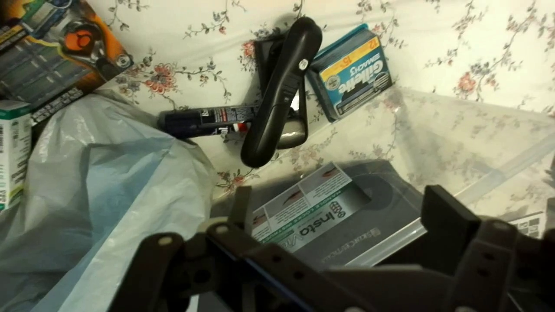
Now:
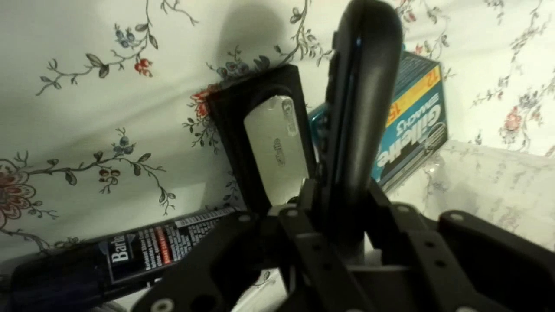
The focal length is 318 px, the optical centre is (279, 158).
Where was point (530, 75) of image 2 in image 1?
[478, 49]
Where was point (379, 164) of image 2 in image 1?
[339, 91]
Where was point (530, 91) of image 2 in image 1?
[480, 62]
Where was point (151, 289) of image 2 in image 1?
on the gripper
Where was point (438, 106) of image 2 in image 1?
[380, 61]
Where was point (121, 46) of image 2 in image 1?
[214, 20]
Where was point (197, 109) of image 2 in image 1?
[244, 51]
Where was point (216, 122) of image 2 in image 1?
[253, 59]
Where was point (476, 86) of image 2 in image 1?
[426, 54]
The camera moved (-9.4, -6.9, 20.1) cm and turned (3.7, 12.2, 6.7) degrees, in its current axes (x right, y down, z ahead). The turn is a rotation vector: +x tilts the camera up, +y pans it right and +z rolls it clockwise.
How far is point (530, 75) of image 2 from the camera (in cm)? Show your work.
Match in image 1: (478, 49)
Lens distortion: small
Corrected for the turn = (478, 49) rotated by (-3.7, -12.2, -6.7) degrees = (380, 64)
Parallax in x = 380 - 530 = -150 px
Pixels from centre = 380 - 279 = 101 px
Depth = (focal length * move right - pixels from centre * move ahead) / parallax = (318 * (-9.4) - 101 * 20.1) / (-150) = (-2989.2 - 2030.1) / (-150) = -5019.3 / (-150) = 33.5 cm
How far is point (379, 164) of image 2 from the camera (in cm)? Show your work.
Match in image 1: (339, 91)
Lens distortion: small
Corrected for the turn = (339, 91) rotated by (-3.7, -12.2, -6.7) degrees = (264, 111)
Parallax in x = 264 - 379 = -115 px
Pixels from centre = 264 - 279 = -15 px
Depth = (focal length * move right - pixels from centre * move ahead) / parallax = (318 * (-9.4) - (-15) * 20.1) / (-115) = (-2989.2 - (-301.5)) / (-115) = -2687.7 / (-115) = 23.4 cm
